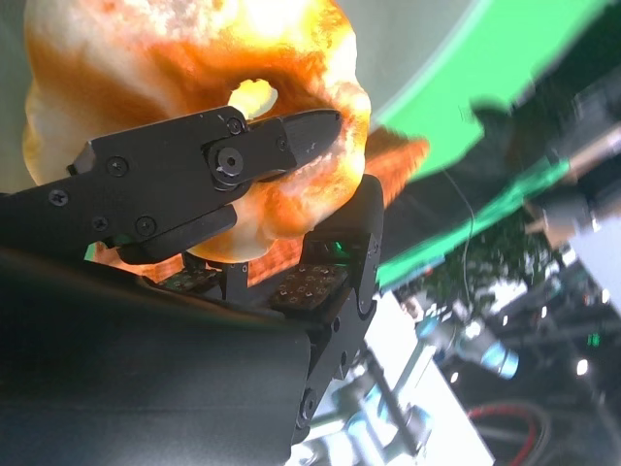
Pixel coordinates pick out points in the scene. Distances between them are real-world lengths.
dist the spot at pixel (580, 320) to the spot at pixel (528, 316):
0.61 metres.
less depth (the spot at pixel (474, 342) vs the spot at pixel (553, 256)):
The spot at pixel (474, 342).
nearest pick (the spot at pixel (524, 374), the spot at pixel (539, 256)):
The spot at pixel (539, 256).
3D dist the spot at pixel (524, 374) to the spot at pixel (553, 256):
1.69 metres.
